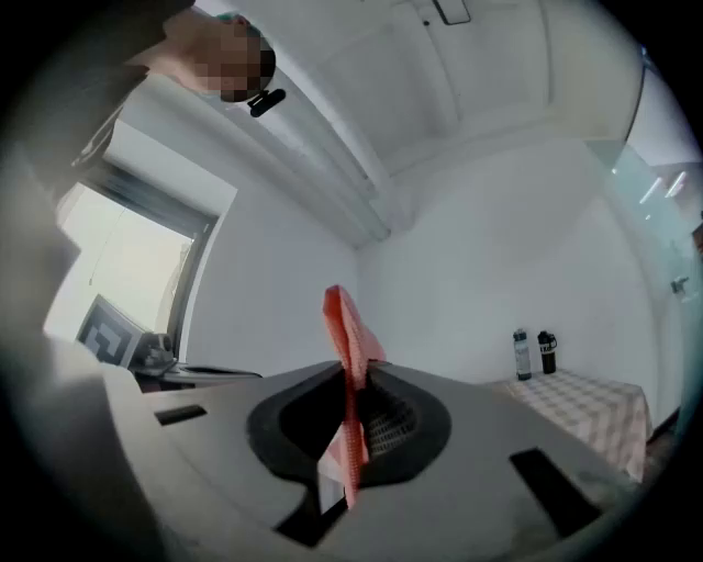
What's the camera depth reading for pixel (416, 383)? Measure in m. Round it.
0.07 m
What's the camera depth reading for pixel (353, 351)? Measure in m. Round it.
0.10 m
What's the camera depth reading for pixel (427, 329)? Measure in m. Round it.
0.99 m
What's the camera depth reading for pixel (410, 158)? Measure in m. Round it.
1.73 m
What's the camera depth reading for pixel (444, 282)? Measure in m. Round it.
1.03 m
What's the camera depth reading for pixel (441, 214)? Measure in m. Round it.
1.19 m
